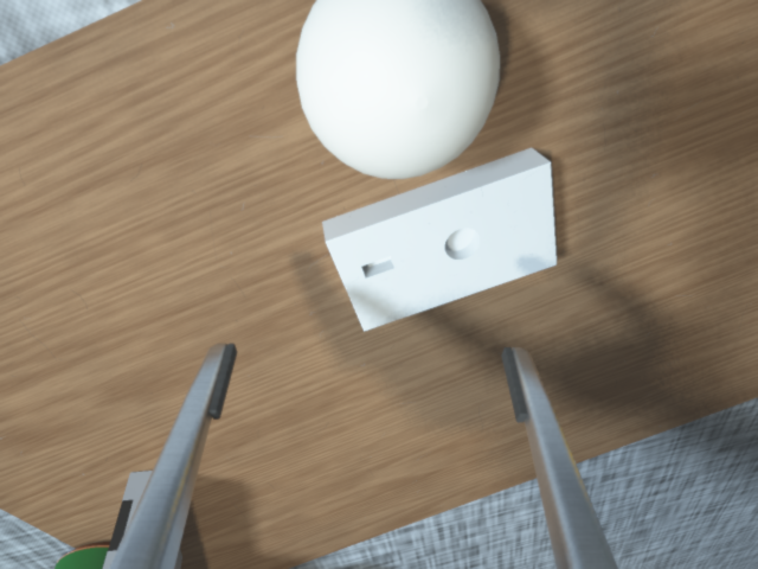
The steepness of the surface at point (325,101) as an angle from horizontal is 50 deg.
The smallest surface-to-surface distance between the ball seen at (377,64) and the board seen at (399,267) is 2 cm.
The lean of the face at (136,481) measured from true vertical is 0 deg.
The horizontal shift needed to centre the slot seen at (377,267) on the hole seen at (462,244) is 3 cm.
